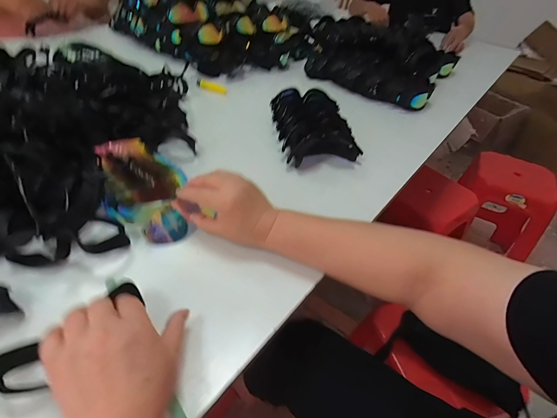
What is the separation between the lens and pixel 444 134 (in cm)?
93.3

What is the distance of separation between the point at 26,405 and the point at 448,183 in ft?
3.95

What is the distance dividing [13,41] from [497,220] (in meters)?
1.94

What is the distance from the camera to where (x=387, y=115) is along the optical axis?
0.89 meters

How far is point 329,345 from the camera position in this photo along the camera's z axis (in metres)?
0.56

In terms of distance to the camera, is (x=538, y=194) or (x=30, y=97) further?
(x=538, y=194)

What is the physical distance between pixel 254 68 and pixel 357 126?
350 mm

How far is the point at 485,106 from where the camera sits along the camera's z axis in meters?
2.09

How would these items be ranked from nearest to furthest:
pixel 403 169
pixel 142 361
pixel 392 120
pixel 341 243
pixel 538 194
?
1. pixel 142 361
2. pixel 341 243
3. pixel 392 120
4. pixel 403 169
5. pixel 538 194

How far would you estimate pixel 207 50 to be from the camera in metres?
0.94

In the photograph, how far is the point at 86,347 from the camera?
0.27 meters

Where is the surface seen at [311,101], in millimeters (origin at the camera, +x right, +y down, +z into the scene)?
(72, -238, 727)

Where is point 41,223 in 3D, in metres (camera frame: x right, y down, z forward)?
(-0.274, 0.017, 0.381)

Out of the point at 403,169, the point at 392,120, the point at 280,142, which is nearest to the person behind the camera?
the point at 280,142

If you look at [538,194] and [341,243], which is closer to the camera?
[341,243]

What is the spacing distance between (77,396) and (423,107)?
2.985ft

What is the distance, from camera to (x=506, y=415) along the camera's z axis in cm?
62.3

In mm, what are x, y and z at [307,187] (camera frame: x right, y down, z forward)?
(55, -39, 616)

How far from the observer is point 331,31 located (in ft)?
3.38

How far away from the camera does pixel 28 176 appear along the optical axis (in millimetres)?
425

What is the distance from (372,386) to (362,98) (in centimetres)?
69.3

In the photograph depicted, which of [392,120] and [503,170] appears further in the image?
[503,170]

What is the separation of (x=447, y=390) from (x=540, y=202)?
0.85 meters
